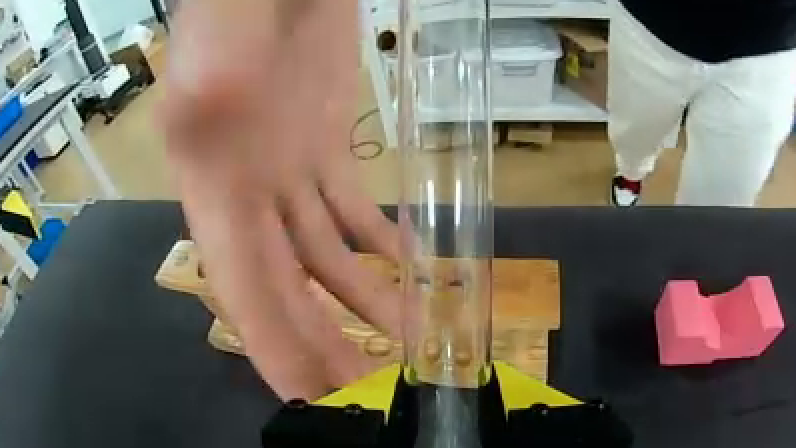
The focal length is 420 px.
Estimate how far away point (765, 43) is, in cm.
44.9
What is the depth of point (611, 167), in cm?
148.6
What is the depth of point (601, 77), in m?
1.41
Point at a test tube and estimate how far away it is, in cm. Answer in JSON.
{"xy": [443, 39], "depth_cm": 8.7}
